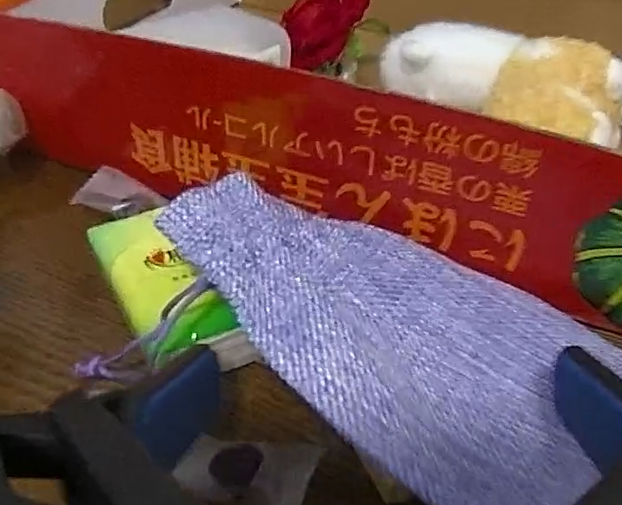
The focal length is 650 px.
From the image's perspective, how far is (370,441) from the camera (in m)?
0.145

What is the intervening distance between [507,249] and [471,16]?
23.1 centimetres

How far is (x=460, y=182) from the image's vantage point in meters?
0.197

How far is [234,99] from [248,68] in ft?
0.047

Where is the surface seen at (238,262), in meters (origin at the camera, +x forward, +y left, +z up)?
(0.174, 0.020, -0.003)

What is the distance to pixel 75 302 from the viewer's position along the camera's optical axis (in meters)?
0.216

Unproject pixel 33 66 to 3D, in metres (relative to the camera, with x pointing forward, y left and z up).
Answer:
(0.248, 0.119, 0.075)

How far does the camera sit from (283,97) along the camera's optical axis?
205 millimetres

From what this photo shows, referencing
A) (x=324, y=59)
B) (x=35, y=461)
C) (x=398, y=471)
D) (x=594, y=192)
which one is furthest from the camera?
(x=324, y=59)

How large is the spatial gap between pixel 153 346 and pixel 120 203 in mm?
84

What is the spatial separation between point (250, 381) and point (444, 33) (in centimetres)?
18.8

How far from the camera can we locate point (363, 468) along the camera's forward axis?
169 mm

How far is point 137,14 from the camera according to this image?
346 millimetres

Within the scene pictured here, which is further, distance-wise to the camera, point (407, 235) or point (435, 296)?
point (407, 235)

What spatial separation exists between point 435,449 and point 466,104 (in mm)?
180

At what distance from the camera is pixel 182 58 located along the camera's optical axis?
0.212m

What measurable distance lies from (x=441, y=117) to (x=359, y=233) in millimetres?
46

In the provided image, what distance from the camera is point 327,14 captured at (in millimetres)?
320

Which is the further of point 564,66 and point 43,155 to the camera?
point 43,155

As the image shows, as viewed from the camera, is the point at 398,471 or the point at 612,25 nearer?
the point at 398,471

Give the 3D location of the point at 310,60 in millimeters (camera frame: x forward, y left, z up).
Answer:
(320, 1, 97)

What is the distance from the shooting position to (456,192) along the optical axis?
0.658 ft

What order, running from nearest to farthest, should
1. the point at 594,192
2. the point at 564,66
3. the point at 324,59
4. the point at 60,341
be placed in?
the point at 594,192 → the point at 60,341 → the point at 564,66 → the point at 324,59
